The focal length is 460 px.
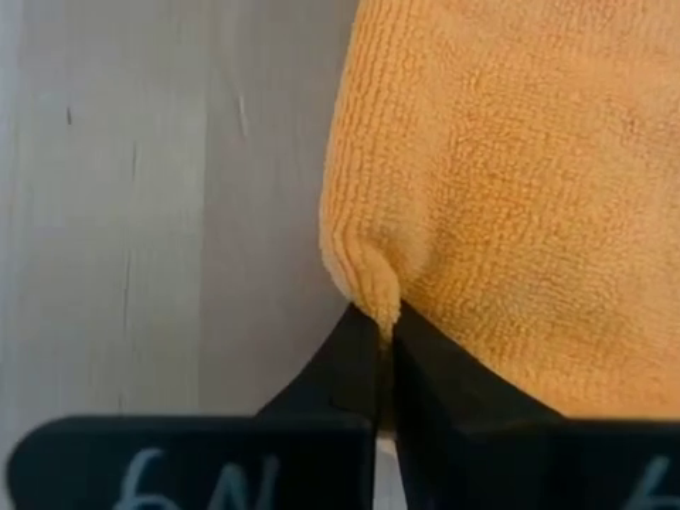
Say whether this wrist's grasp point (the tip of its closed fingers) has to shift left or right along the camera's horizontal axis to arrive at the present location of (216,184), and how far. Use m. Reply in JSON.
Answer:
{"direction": "left", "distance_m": 0.038}

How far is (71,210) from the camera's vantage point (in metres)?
0.11

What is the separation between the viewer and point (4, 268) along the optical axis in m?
0.11

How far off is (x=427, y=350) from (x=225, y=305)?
0.05 meters

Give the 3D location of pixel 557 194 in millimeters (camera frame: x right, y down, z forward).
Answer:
(52, -14, 110)

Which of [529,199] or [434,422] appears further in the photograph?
[529,199]

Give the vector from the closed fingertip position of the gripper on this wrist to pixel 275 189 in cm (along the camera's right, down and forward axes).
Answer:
(-2.4, -3.5, 0.1)

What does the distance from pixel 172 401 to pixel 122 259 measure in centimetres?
3.6

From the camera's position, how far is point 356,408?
0.06 metres

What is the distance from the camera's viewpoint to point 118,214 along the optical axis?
0.11m

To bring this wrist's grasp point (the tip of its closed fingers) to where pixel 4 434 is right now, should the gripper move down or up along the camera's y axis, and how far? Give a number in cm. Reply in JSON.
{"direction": "down", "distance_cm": 2.4}

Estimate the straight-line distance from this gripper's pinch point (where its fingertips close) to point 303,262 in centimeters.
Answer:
2.4

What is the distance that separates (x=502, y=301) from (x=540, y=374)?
0.066ft

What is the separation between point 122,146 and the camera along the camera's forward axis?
4.30 inches

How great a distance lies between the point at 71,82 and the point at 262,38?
48 millimetres

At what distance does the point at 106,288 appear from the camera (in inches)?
4.25

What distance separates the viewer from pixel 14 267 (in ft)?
0.35

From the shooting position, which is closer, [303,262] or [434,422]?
[434,422]

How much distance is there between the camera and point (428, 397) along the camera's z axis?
65 millimetres

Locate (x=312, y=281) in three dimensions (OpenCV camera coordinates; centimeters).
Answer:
(-0.7, 0.6, 11.0)

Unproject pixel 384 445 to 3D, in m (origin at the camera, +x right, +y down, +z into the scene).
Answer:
(0.010, 0.044, 0.107)

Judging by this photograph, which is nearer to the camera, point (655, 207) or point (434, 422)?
point (434, 422)

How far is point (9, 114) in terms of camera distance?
4.27 inches

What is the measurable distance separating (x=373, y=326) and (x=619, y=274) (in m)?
0.06

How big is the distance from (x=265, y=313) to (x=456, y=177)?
56mm
